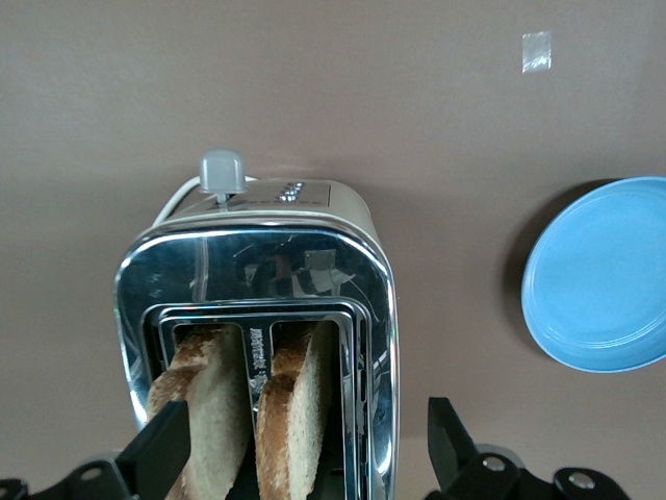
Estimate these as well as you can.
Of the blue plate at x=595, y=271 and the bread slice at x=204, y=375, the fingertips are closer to the bread slice.
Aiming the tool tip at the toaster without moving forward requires 3cm to the left and 6cm up.
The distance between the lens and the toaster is 20cm.
